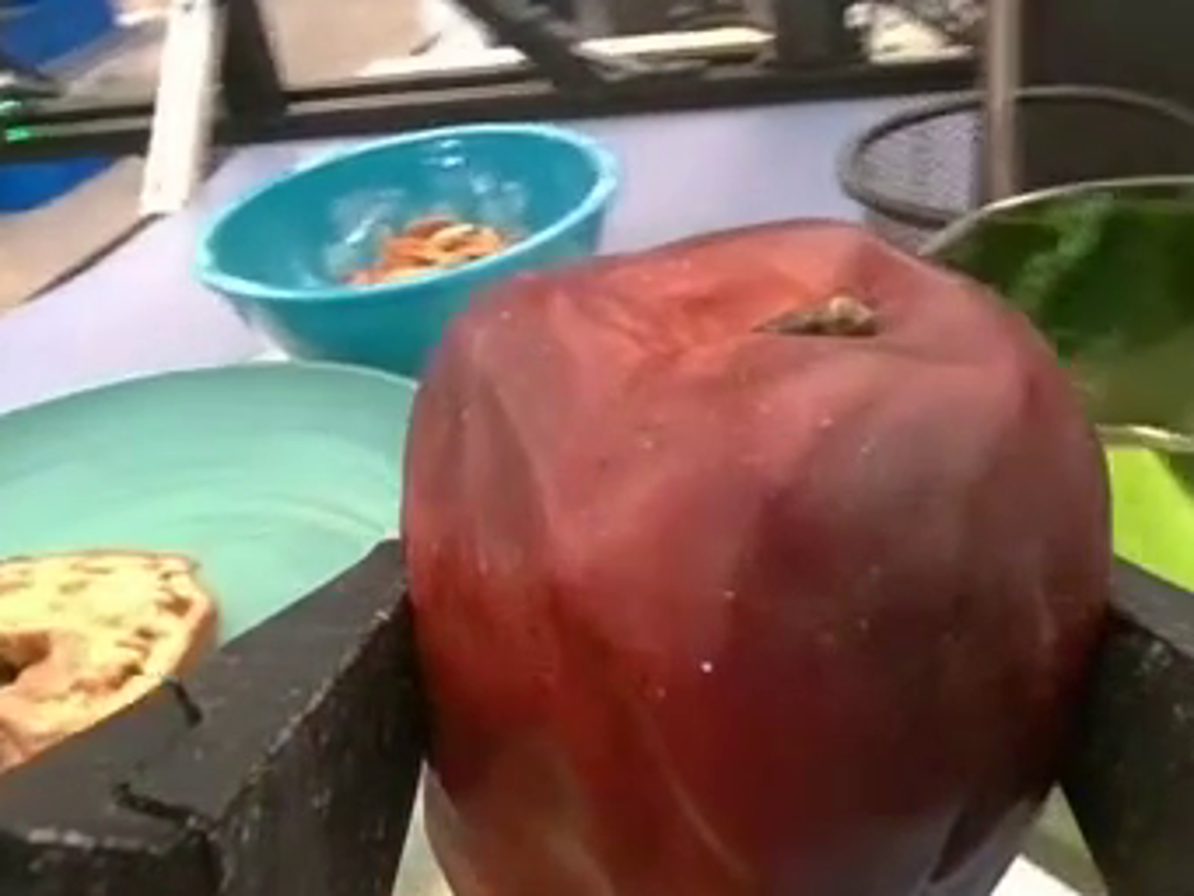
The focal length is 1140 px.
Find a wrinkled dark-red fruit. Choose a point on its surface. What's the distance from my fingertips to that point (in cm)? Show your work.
Where the fingertips would meet: at (725, 582), depth ≈ 10.9 cm
Wrinkled dark-red fruit: at (761, 481), depth ≈ 7.4 cm
Ahead = object depth - fingertip depth = 7.4 - 10.9 = -3.5 cm
Right of the fingertips ≈ -0.1 cm
Down from the fingertips ≈ -1.2 cm
Total distance = √(ahead² + right² + down²) = √((-3.5)² + (-0.1)² + (-1.2)²) = 3.7 cm
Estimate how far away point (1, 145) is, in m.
0.802
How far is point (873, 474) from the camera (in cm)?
7.6
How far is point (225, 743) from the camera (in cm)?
6.5
